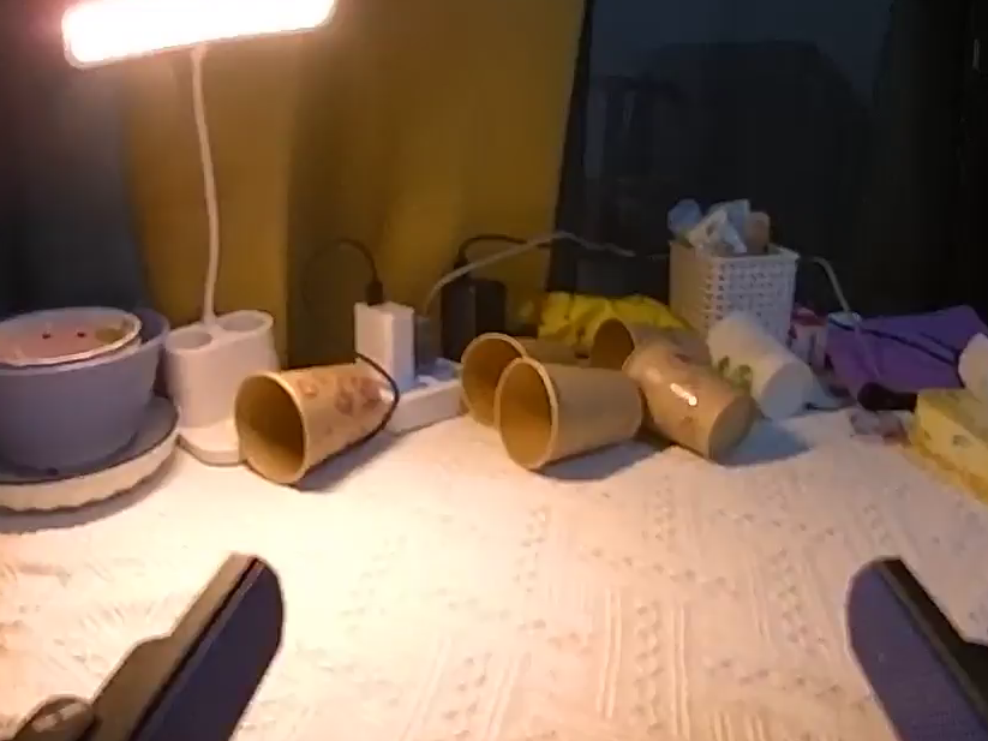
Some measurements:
Q1. Looking from the camera, where would a wedge on the desk lamp stop it from drifting sideways into the tan paper cup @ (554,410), left or right?
A1. right

Q2. Which half of the photo, left or right, would you crop off to get rid of the white basket @ (707,286)?
A2. right

Q3. To push the white basket @ (707,286) out of the shot without it ever being centred, should the camera turn left or right?
A3. left

Q4. Placing cropped thumbnails of the desk lamp and the tan paper cup side by side in their original left-to-right order, which would be at the left end, the desk lamp or the tan paper cup?
A4. the desk lamp

Q5. Is the right half of the image free of the part of the white plate @ (0,486)?
A5. yes

